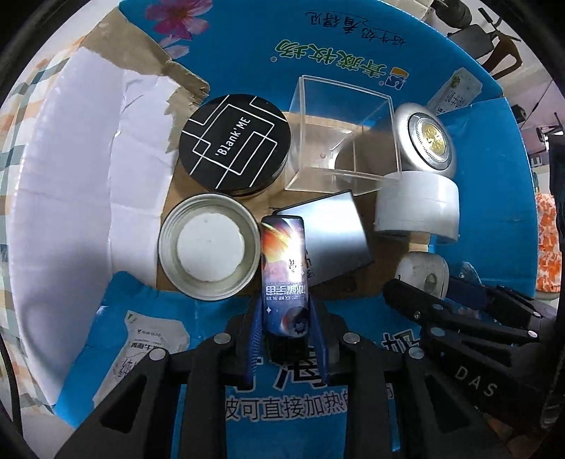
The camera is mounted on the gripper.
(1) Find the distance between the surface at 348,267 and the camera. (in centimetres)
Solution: 13.3 centimetres
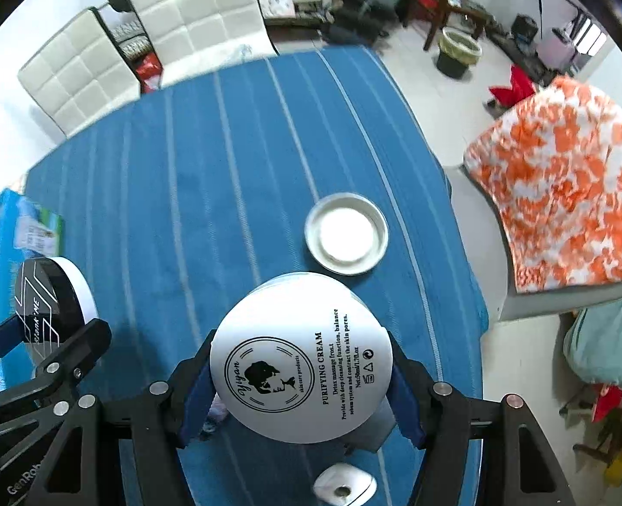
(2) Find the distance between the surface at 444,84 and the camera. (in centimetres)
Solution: 113.7 centimetres
